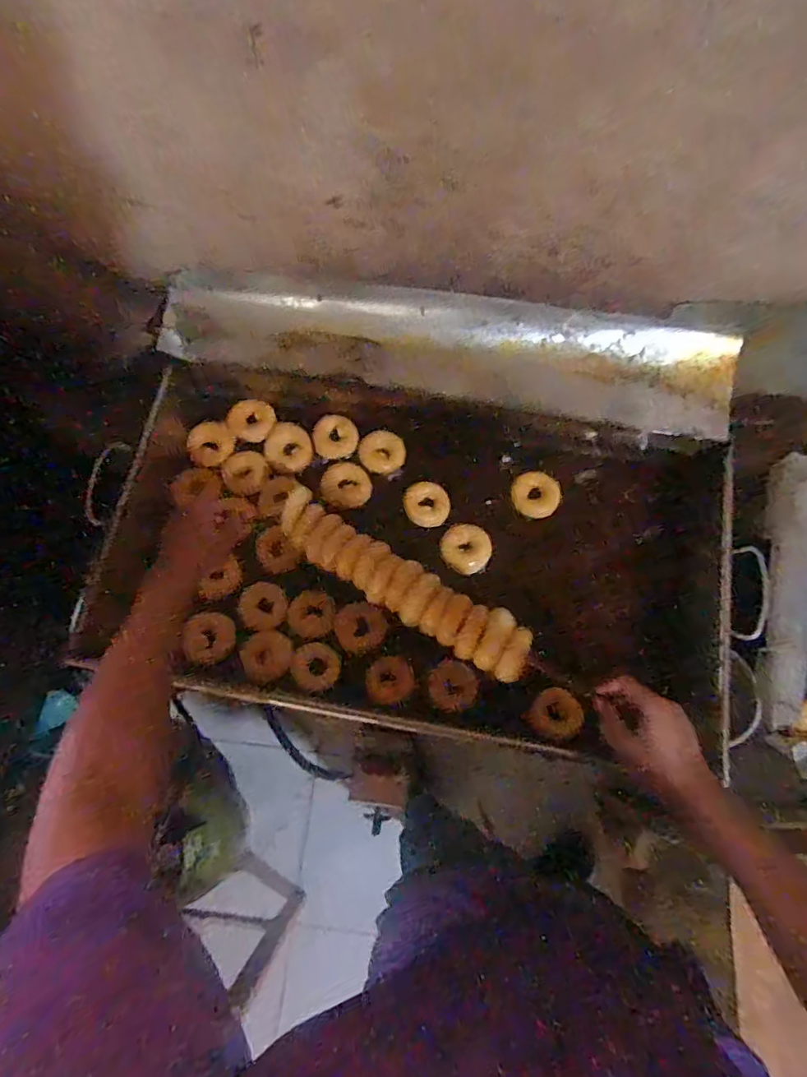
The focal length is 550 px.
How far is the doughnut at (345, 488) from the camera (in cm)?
90.3
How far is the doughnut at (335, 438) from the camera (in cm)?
92.1
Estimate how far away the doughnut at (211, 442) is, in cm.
89.3
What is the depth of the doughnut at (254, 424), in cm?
91.7
